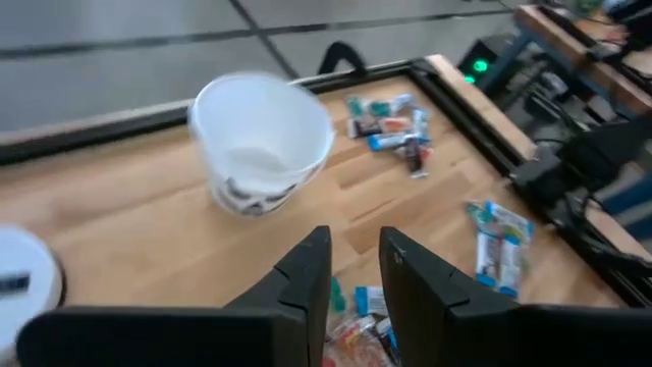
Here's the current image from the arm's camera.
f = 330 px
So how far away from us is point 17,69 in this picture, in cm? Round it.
It's roughly 144 centimeters from the lens.
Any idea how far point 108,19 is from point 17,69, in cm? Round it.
I'd say 57 centimeters.
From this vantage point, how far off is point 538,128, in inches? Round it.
100 inches, roughly.
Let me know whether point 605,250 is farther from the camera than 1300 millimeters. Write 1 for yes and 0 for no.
0
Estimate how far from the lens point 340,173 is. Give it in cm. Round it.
Estimated at 50 centimeters.
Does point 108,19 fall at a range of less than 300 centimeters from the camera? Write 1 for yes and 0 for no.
1
